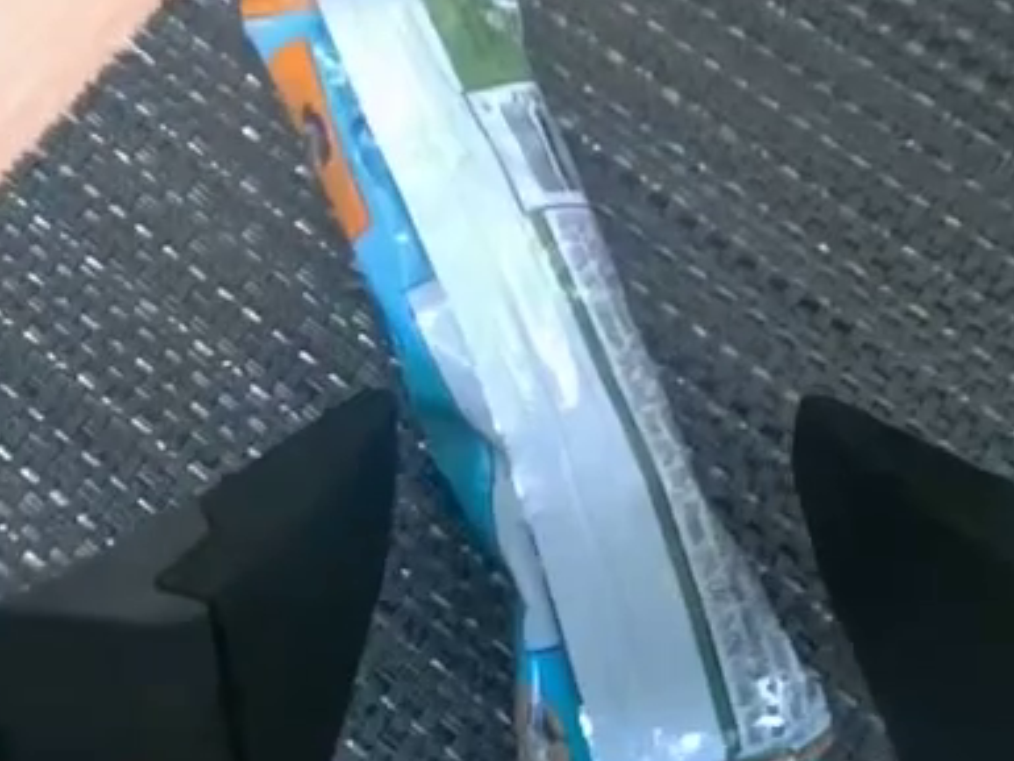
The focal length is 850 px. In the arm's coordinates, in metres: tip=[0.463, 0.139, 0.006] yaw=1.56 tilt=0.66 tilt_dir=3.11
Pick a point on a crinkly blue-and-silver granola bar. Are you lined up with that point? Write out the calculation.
Crinkly blue-and-silver granola bar: pixel (517, 369)
Spot straight below the gripper: (597, 459)
Error right in the picture ≈ -0.010 m
Error up in the picture ≈ 0.007 m
Picture right, in the arm's axes = (cos(yaw), sin(yaw)) = (cos(1.56), sin(1.56)) = (0.011, 1.000)
Picture up, in the arm's axes = (-sin(yaw), cos(yaw)) = (-1.000, 0.011)
Move = error right × picture right + error up × picture up = -0.010 × (0.011, 1.000) + 0.007 × (-1.000, 0.011) = (-0.007, -0.010) m
New position = tip + move = (0.463, 0.139) + (-0.007, -0.010) = (0.456, 0.129) m
Distance to move = √((-0.007)² + (-0.010)²) = 0.012 m
Lined up (within 0.02 m)? 0.012 < 0.02, so yes
